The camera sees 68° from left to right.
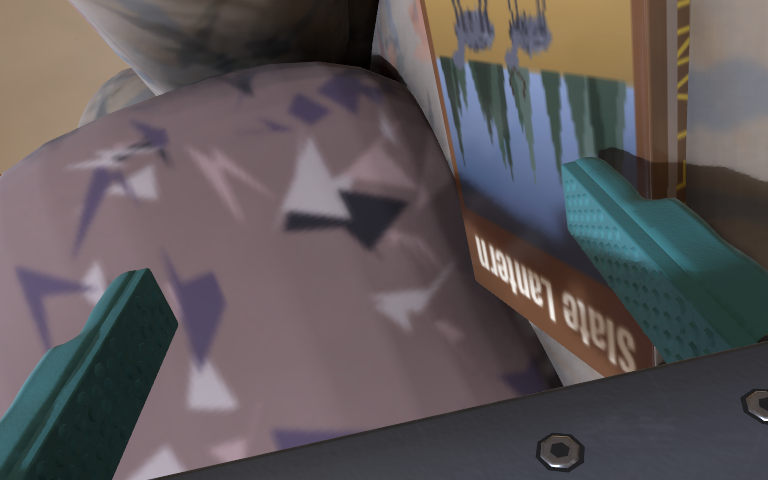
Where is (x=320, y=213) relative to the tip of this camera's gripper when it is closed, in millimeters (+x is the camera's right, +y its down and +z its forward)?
(-25, -15, 127)

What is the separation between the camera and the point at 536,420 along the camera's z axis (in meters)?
0.061

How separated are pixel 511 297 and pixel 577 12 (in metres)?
0.132

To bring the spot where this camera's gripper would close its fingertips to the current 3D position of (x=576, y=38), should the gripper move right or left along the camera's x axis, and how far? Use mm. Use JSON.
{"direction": "right", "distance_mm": 57}

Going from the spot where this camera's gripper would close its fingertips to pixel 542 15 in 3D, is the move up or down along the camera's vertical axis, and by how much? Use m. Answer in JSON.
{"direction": "up", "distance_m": 0.064}

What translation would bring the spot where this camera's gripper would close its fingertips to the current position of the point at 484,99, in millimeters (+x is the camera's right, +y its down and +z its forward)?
(42, -52, 50)

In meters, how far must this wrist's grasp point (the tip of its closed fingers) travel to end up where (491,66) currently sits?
0.083

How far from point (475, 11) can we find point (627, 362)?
4.93 inches

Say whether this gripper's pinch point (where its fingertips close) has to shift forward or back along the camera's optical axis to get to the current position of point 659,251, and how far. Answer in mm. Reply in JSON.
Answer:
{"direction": "back", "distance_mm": 50}

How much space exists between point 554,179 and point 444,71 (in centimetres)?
6.8

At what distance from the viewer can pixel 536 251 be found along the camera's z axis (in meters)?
0.211

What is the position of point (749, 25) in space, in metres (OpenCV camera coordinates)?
(0.079, -0.046, 0.122)

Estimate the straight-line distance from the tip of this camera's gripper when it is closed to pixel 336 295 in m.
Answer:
0.121

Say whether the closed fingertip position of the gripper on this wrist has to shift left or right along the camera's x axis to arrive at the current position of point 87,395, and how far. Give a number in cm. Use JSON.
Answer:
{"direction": "left", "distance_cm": 5.2}

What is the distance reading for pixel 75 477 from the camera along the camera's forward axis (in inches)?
4.07

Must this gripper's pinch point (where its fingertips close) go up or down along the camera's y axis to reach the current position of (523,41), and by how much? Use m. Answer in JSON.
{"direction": "up", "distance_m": 0.061}

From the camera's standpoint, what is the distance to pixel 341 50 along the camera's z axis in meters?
0.418

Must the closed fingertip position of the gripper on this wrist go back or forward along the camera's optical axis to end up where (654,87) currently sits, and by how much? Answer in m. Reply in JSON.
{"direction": "back", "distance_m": 0.018}

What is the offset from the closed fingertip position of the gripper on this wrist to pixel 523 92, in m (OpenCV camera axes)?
(0.051, -0.049, 0.027)

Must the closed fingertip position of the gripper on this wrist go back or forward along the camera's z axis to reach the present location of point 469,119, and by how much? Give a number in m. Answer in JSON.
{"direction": "forward", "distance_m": 0.065}
